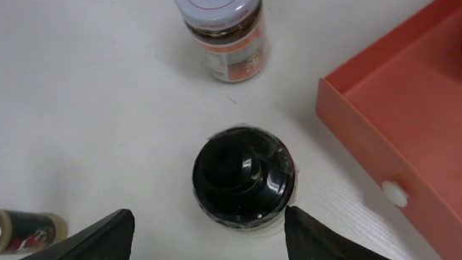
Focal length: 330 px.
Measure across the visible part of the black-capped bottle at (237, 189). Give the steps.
Real size ≈ 5.6 cm
Edges: (221, 223), (267, 131)
Size in the image = √((267 - 221)² + (223 - 131)²) = 103 px
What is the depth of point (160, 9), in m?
0.343
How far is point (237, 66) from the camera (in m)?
0.280
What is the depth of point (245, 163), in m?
0.148
